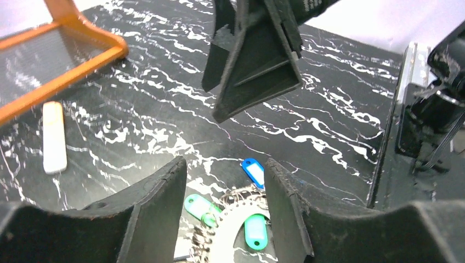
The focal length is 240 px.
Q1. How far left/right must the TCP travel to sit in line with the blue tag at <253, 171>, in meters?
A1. right by 0.034

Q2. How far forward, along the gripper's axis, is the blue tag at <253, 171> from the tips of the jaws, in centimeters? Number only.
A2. 7.3

